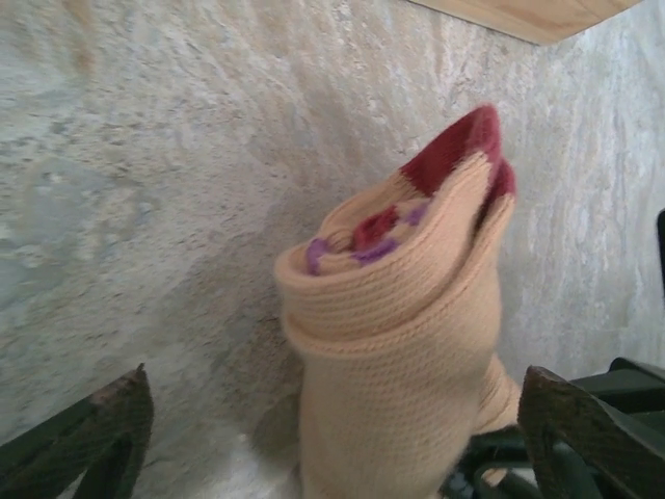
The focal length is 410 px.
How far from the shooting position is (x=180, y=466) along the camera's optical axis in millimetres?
104

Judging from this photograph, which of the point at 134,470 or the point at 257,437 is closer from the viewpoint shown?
the point at 134,470

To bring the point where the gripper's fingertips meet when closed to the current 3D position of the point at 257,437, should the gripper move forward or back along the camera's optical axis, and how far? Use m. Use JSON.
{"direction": "forward", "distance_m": 0.021}

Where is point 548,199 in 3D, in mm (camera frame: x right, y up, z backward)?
(116, 28, -217)

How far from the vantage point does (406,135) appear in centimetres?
15.8

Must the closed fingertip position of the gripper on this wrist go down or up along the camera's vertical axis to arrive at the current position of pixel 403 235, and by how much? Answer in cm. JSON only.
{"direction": "up", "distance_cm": 3.6}

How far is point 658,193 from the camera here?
1.028 ft

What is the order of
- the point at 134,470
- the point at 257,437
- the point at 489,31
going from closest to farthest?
the point at 134,470 → the point at 257,437 → the point at 489,31

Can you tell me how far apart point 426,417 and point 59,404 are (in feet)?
0.267

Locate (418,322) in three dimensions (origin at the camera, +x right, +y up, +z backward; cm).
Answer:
(1.7, -1.4, -8.0)

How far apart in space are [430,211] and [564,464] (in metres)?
0.058

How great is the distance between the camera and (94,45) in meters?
0.098

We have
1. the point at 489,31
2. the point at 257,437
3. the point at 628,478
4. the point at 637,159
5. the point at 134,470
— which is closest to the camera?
the point at 628,478

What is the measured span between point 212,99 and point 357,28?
6.6cm

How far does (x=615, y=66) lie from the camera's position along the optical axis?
0.917 feet

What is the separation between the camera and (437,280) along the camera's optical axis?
8.1 centimetres

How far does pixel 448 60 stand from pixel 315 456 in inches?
6.37

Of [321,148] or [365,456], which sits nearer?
[365,456]

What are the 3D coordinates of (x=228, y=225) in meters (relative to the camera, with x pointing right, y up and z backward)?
(-0.029, 0.007, -0.115)

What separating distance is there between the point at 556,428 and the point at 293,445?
7.4cm

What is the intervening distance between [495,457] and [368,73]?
0.131m

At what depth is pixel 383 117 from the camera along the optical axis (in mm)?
151

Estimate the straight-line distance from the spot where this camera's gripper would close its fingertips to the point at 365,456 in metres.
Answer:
0.016

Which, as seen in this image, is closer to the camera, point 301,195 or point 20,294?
point 20,294

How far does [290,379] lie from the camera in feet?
0.404

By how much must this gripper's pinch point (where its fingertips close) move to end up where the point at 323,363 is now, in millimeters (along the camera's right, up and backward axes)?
(-3, 9, 7)

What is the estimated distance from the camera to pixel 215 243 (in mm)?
112
